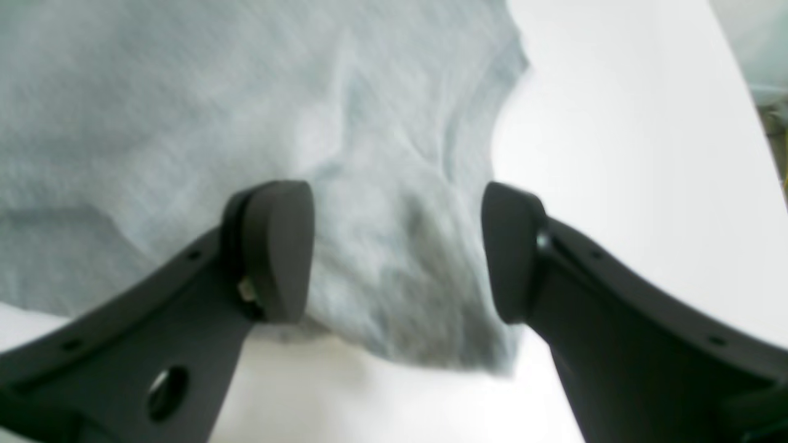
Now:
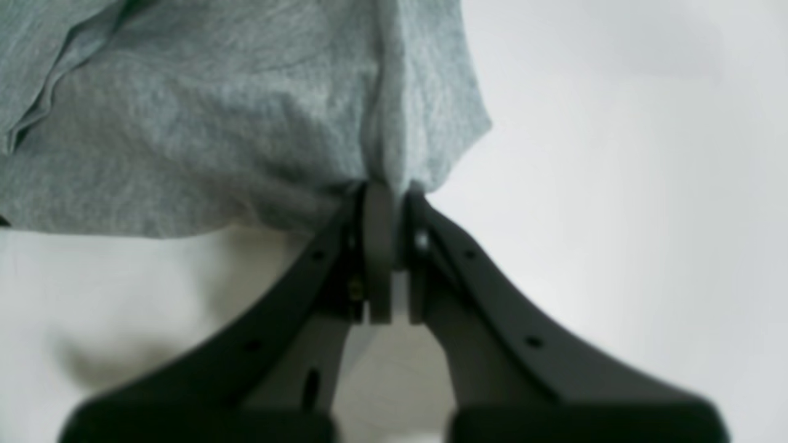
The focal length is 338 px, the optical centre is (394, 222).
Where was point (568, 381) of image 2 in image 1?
on the gripper
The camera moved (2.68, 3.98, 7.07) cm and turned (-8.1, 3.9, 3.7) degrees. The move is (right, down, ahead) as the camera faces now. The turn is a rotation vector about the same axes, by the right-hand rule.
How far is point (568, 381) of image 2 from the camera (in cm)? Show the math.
Same point in image 1: it moves with the camera, so can't triangulate
Depth by eye ~ 5.0 cm
